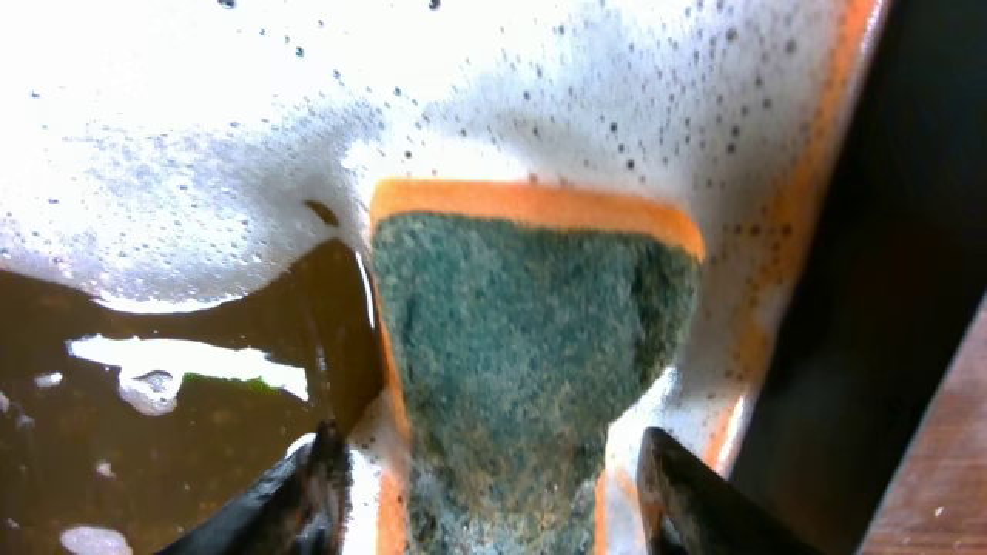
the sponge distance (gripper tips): 3.7 cm.
